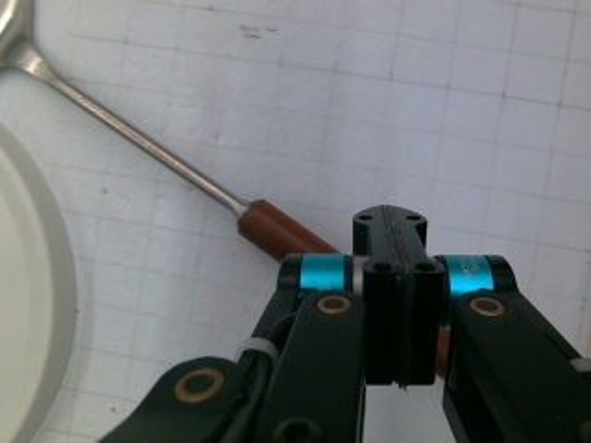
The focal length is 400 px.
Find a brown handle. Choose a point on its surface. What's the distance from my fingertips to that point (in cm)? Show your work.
Where the fingertips would meet: at (381, 247), depth ≈ 11.4 cm
Brown handle: at (277, 235), depth ≈ 15.2 cm
Forward = object depth - fingertip depth = 15.2 - 11.4 = 3.8 cm
Right of the fingertips ≈ -3.6 cm
Down from the fingertips ≈ -0.2 cm
Distance = √(forward² + right² + down²) = √(3.8² + (-3.6)² + (-0.2)²) = 5.2 cm
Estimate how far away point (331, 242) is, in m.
0.171
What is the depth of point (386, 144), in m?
0.170
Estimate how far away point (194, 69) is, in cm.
17.4
